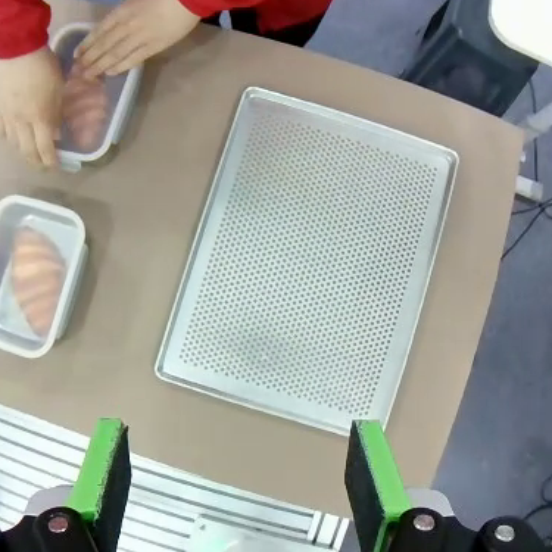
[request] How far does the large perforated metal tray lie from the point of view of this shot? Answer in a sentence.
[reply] It's about 0.684 metres away.
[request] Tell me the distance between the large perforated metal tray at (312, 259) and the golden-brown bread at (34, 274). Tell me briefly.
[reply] Approximately 0.358 metres.
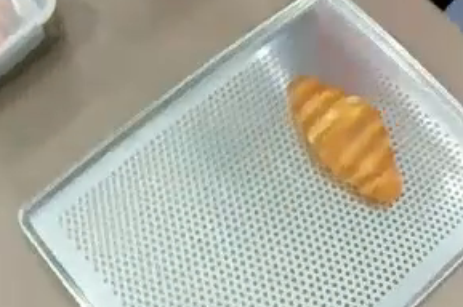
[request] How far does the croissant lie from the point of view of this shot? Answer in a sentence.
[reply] It's about 0.507 metres away.
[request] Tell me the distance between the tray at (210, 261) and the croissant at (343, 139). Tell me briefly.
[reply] Approximately 0.162 metres.
